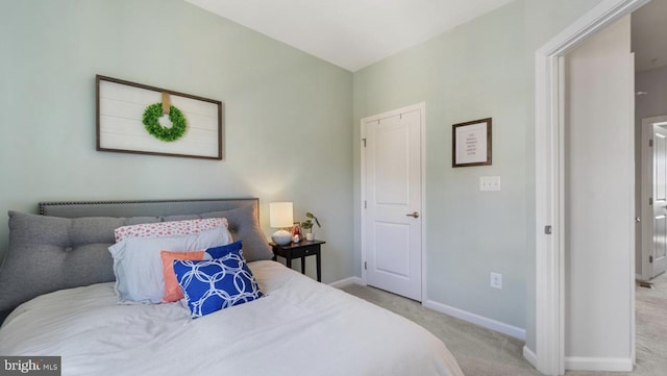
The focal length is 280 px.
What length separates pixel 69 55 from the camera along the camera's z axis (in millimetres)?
1843

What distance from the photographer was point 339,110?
3.54 m

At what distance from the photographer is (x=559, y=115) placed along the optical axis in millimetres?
1797

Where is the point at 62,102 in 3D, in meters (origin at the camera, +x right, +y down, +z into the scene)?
(-1.75, -0.55, 1.82)

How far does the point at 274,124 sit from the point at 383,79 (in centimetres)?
142

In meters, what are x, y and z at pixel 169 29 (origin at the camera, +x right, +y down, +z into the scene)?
(-1.30, -1.26, 2.24)

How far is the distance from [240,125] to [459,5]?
2172 millimetres

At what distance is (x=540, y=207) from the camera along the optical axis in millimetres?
1846

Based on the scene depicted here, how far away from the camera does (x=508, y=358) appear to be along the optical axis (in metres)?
1.99

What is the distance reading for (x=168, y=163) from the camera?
7.31 ft

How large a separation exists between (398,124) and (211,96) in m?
1.94

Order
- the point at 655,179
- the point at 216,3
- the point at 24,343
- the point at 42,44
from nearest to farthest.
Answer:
the point at 24,343 < the point at 42,44 < the point at 216,3 < the point at 655,179

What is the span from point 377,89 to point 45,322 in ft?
10.9

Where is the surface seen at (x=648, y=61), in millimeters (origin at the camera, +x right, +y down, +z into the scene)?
(3859, -1543, 3455)

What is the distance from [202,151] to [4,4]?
134cm

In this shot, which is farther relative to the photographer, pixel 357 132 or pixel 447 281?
pixel 357 132

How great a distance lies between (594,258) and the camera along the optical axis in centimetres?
185

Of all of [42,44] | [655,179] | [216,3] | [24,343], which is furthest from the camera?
[655,179]

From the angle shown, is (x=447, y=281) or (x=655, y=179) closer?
(x=447, y=281)

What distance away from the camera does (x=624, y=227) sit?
181 centimetres

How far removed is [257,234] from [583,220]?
2.33m

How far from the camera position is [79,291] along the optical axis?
1.52m

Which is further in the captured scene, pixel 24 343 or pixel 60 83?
pixel 60 83
